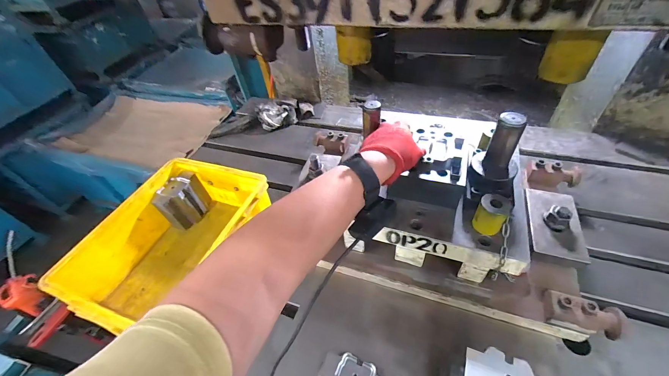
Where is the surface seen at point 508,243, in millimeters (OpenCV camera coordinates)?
(268, 85, 436)

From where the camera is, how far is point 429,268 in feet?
1.699

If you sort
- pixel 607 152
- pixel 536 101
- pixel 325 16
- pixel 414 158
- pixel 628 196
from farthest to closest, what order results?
pixel 536 101 → pixel 607 152 → pixel 628 196 → pixel 414 158 → pixel 325 16

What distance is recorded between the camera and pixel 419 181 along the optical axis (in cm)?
46.7

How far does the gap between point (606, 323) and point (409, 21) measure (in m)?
0.503

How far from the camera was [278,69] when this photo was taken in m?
1.062

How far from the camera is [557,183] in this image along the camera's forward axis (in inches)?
24.73

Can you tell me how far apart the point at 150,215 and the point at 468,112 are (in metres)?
1.309

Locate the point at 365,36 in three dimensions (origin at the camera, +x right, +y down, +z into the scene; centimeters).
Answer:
(3.5, -17.1, 31.8)

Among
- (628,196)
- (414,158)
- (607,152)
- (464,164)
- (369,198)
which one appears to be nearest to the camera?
(369,198)

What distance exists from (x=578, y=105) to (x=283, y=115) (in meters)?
1.007

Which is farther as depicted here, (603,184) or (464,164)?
(603,184)

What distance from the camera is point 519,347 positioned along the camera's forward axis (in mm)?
445

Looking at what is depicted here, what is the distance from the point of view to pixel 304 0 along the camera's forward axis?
267 mm

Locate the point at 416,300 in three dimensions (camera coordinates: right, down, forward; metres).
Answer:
(0.144, 0.197, 0.492)

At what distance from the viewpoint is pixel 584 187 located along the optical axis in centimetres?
67.9

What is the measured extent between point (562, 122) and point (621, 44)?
32.8cm

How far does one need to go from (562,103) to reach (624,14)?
109.2 cm

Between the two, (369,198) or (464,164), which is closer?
(369,198)

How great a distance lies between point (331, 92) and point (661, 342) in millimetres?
1086

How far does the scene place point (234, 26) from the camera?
31.2 centimetres

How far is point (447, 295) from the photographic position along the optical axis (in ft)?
1.588

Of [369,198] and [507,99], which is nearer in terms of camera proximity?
[369,198]
